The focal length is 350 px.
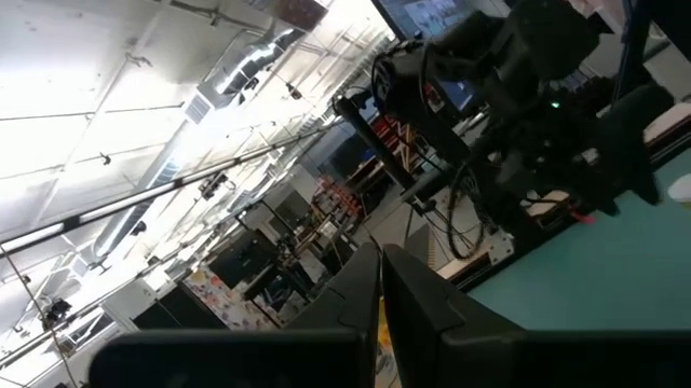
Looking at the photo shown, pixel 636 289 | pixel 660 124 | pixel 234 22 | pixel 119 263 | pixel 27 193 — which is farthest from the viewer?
pixel 119 263

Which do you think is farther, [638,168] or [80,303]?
[80,303]

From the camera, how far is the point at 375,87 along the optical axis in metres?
0.619

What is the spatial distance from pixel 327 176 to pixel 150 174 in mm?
2029

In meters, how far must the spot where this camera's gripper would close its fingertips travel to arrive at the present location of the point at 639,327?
0.419

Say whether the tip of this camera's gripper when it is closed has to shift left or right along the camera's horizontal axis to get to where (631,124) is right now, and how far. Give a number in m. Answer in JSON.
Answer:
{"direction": "right", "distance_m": 0.239}

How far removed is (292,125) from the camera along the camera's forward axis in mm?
4590

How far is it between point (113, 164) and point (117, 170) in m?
0.118

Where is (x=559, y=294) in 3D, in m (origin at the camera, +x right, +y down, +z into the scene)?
(0.304, 0.140, 0.498)

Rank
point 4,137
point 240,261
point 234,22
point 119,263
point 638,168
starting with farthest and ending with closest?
1. point 119,263
2. point 240,261
3. point 234,22
4. point 4,137
5. point 638,168

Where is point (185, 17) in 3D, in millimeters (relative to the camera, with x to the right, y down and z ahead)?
(-1361, -1497, 2884)

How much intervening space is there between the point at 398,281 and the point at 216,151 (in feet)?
15.560

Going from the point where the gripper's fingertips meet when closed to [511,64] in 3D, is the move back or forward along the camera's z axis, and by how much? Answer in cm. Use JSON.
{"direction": "forward", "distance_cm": 22.3}

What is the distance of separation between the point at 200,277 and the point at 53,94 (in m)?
2.606

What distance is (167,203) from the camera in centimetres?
439.4

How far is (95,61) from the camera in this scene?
2.518 metres

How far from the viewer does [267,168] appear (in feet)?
15.021

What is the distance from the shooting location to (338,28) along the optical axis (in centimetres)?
442.7

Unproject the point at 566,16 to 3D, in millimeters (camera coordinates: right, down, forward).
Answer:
(189, -157, 301)

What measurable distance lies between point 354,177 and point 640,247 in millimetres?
4078

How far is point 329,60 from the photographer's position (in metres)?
4.583

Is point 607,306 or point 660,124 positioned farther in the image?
point 660,124

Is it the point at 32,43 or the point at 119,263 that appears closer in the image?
the point at 32,43

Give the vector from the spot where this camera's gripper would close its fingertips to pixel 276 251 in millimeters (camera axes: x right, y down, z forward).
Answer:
(-830, 604, 3893)

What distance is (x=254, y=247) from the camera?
398.2 cm

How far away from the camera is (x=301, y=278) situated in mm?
3944

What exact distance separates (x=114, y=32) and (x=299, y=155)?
96.21 inches
